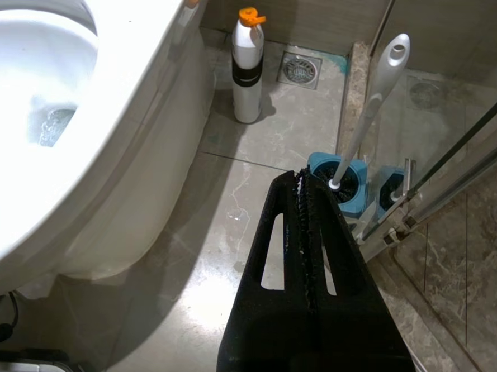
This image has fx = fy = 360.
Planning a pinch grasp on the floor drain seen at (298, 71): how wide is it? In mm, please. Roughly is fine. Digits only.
97
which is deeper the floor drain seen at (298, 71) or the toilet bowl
floor drain
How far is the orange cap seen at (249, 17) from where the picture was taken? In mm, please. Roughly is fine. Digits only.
591
